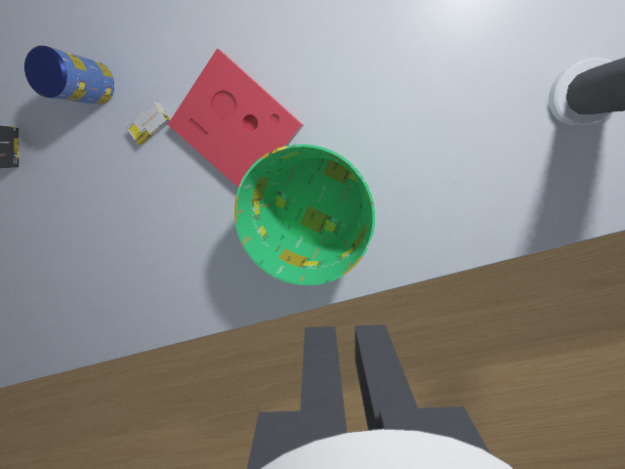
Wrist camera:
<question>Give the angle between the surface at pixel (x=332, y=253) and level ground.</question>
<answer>80 degrees</answer>
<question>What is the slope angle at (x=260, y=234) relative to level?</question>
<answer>82 degrees</answer>
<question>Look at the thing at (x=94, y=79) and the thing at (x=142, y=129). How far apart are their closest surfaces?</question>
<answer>6.1 cm</answer>
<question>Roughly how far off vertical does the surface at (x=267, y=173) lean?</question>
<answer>8 degrees</answer>
